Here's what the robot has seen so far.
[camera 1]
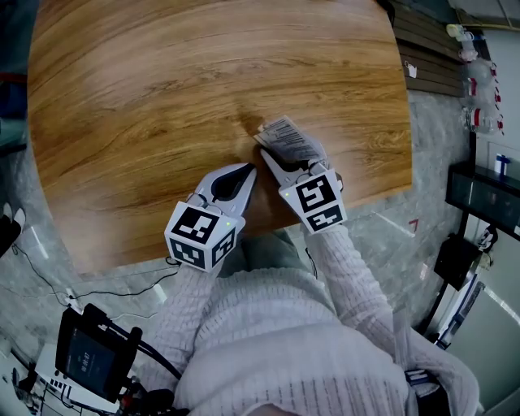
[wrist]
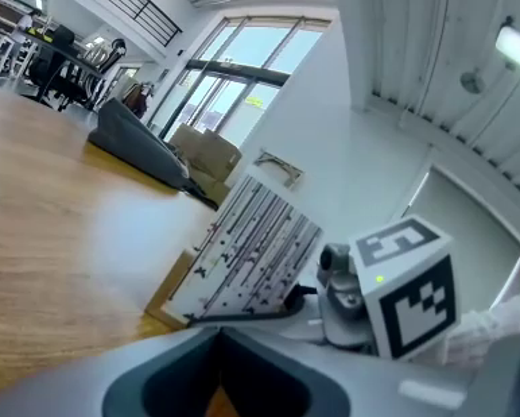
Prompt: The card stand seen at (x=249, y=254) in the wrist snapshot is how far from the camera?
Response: Depth: 16.4cm.

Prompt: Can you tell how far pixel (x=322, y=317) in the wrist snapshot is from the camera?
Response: 13.8cm.

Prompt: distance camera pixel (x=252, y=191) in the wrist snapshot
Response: That's 16.3cm.

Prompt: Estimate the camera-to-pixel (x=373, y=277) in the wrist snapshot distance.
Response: Looks like 12.3cm.

